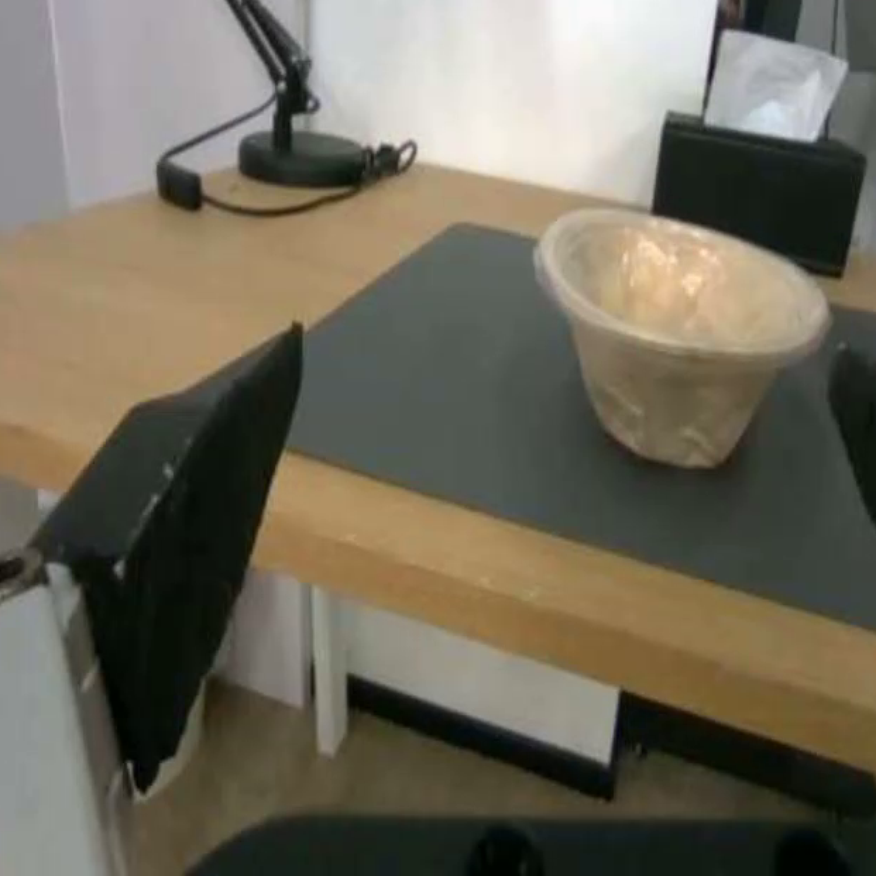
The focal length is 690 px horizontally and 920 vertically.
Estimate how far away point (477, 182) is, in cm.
83.9
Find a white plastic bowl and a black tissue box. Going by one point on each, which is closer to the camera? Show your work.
White plastic bowl: at (655, 366), depth: about 29.6 cm
Black tissue box: at (782, 193), depth: about 68.0 cm
Compare the depths: 29.6 < 68.0
Closer: white plastic bowl
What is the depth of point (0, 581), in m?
0.07
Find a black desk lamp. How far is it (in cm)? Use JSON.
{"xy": [294, 158], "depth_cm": 73.8}
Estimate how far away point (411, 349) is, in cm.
43.2
